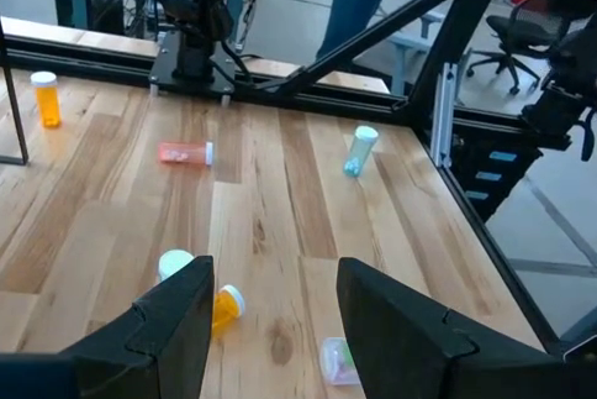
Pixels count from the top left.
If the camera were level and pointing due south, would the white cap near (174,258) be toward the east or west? east
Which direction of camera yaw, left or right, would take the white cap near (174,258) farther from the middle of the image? right
